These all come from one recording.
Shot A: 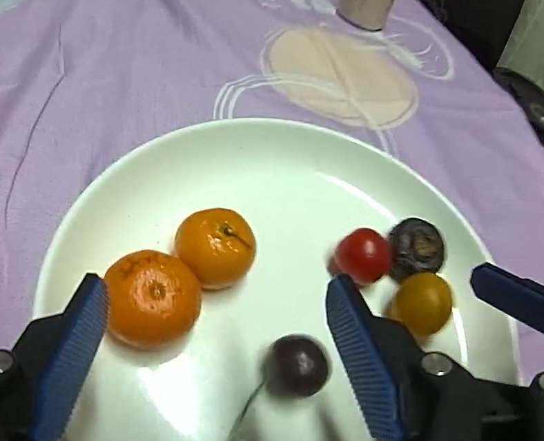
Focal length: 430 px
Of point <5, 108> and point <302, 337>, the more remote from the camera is point <5, 108>.
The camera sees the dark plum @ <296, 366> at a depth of 18.2 cm.
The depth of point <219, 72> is 34.2 cm.
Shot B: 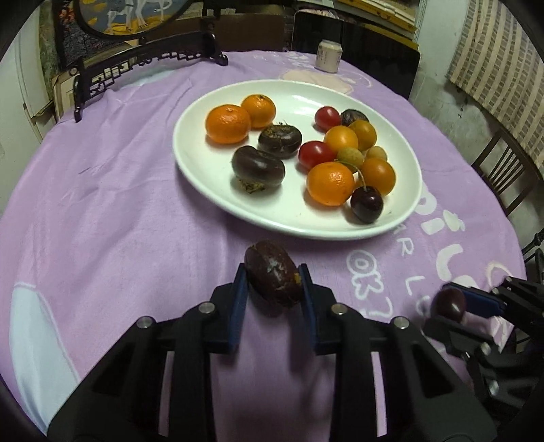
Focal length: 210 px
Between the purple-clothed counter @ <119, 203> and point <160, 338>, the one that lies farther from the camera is the purple-clothed counter @ <119, 203>.
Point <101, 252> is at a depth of 12.2 cm.
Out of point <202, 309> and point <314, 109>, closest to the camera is point <202, 309>.
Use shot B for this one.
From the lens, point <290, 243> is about 15.2 cm away.
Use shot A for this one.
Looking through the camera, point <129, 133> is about 27.2 cm away.
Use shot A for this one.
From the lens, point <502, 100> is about 44.8 cm away.
